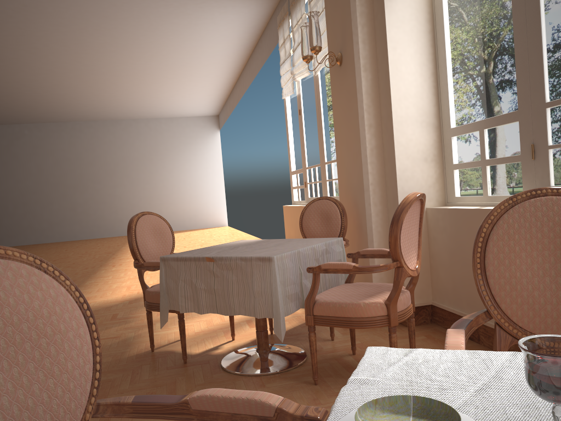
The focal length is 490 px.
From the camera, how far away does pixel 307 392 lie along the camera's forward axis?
2.36 metres

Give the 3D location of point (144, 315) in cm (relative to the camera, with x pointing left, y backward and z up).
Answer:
(121, -433, -88)

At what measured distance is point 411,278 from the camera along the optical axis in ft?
8.30

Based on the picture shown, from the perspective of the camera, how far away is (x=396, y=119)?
3.25 m

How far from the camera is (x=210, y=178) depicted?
1746 centimetres

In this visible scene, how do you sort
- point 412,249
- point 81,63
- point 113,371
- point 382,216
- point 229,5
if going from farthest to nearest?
point 81,63 → point 229,5 → point 382,216 → point 113,371 → point 412,249

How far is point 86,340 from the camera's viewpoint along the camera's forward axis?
2.81 feet

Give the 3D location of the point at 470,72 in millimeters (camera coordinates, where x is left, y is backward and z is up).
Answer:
(-1160, -2969, 881)

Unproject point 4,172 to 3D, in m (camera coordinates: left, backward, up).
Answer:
(9.08, -15.99, 1.43)

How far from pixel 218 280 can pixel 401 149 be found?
157 cm

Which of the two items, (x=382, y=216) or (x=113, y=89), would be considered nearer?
(x=382, y=216)

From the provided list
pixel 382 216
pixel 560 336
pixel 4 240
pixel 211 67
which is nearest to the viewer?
pixel 560 336

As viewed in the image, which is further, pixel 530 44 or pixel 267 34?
pixel 267 34

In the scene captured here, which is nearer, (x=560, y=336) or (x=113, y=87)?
(x=560, y=336)

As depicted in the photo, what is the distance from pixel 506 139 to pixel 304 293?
1413 mm

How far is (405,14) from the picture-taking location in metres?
3.25

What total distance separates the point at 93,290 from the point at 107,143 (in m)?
11.8

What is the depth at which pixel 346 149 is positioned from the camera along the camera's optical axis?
371 cm

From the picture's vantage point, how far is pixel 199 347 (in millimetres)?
3245

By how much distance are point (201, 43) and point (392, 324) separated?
831cm

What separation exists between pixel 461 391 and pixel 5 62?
10991mm

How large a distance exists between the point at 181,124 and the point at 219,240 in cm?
698

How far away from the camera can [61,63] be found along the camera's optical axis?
989 centimetres
